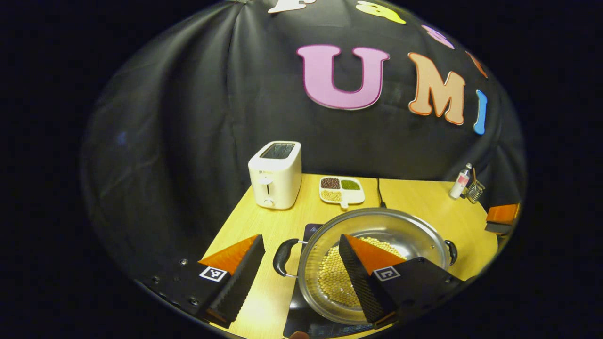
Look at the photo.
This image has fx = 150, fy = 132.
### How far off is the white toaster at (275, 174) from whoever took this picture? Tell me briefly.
About 38.0 centimetres.

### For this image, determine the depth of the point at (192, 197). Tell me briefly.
The point at (192, 197) sits about 47.6 centimetres away.

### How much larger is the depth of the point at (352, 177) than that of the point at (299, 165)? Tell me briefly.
The point at (352, 177) is 11.7 centimetres farther back.

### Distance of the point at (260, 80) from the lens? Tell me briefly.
45.3 centimetres, roughly.

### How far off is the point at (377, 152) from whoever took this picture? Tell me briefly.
Maybe 55.0 centimetres.

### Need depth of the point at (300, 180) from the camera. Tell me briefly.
Estimated at 55.9 centimetres.

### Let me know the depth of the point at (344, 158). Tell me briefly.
Somewhere near 59.7 centimetres.

